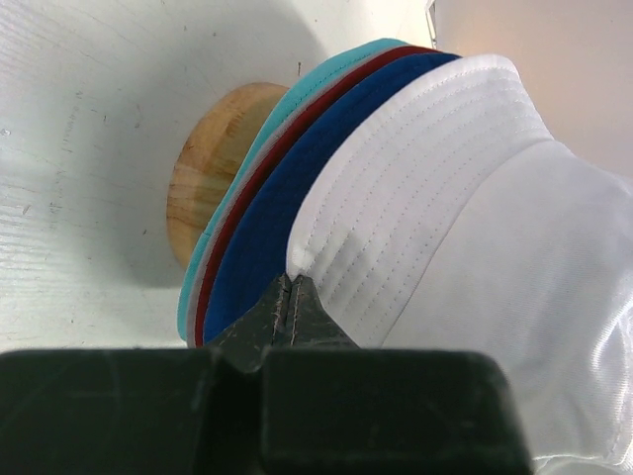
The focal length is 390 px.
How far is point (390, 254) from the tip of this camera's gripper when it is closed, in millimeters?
38

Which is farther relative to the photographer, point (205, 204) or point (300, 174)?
point (205, 204)

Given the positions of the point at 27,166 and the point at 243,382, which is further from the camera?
the point at 27,166

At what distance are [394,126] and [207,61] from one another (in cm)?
12.8

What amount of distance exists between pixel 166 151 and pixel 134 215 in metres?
0.040

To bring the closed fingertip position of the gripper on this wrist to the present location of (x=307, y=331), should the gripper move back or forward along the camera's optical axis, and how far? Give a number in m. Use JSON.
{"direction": "back", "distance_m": 0.059}

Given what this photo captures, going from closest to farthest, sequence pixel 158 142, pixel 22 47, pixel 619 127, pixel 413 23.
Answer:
1. pixel 22 47
2. pixel 158 142
3. pixel 413 23
4. pixel 619 127

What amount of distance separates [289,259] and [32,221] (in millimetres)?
122

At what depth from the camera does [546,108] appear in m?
0.626

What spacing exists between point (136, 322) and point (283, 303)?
17.6 centimetres

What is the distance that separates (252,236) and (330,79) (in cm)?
7.2

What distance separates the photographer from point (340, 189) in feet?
0.468

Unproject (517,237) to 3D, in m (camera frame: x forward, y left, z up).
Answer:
(0.149, -0.081, 0.002)

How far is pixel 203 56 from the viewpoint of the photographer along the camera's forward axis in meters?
0.215

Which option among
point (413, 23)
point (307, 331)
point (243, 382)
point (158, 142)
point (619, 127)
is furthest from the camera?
point (619, 127)

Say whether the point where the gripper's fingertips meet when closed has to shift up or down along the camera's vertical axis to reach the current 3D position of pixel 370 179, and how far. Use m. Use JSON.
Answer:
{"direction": "up", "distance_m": 0.040}

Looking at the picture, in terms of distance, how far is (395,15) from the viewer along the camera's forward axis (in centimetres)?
38.9

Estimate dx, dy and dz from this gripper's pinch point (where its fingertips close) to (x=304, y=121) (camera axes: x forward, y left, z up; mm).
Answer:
(4, -3, 64)

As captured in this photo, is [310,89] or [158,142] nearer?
[310,89]

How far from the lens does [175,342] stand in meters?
0.293

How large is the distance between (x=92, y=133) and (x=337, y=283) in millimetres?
134

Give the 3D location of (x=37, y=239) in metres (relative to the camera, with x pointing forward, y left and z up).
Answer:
(0.176, 0.125, 0.001)

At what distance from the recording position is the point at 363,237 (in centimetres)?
14.8

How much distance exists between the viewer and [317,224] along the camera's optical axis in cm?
14.0

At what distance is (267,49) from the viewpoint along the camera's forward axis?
0.256 meters

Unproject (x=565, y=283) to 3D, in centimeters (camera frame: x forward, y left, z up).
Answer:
(14.1, -9.4, -1.5)

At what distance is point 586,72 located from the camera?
51.2 cm
